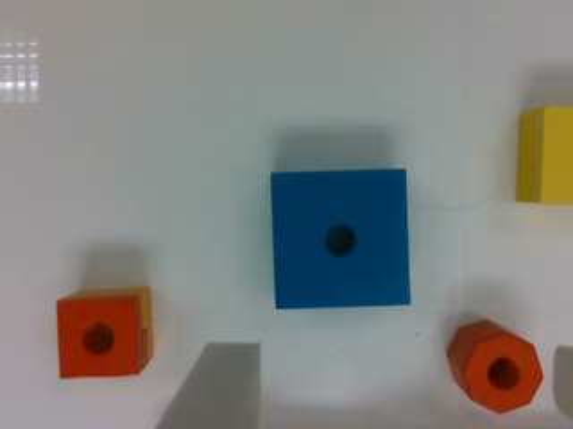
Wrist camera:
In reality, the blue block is 6.7cm wide.
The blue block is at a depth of 28.0cm.
